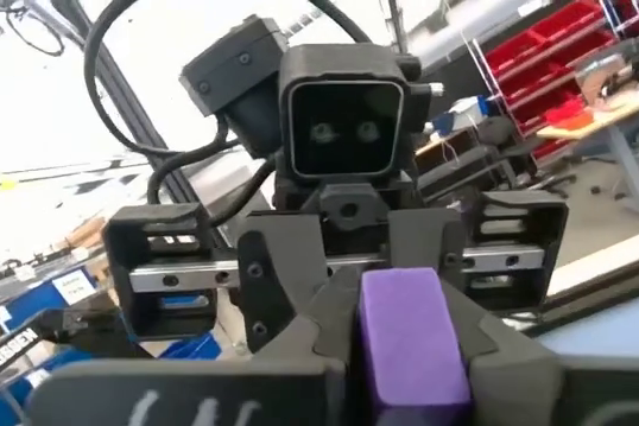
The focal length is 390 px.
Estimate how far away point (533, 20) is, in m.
3.80
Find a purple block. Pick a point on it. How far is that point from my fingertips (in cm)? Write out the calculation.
Where the fingertips would meet: pixel (376, 281), depth ≈ 10.9 cm
Purple block: pixel (415, 363), depth ≈ 6.1 cm
Ahead = object depth - fingertip depth = 6.1 - 10.9 = -4.8 cm
Right of the fingertips ≈ 0.2 cm
Down from the fingertips ≈ 0.5 cm
Total distance = √(ahead² + right² + down²) = √((-4.8)² + 0.2² + 0.5²) = 4.8 cm
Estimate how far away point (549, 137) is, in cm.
236.7
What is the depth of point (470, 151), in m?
3.80
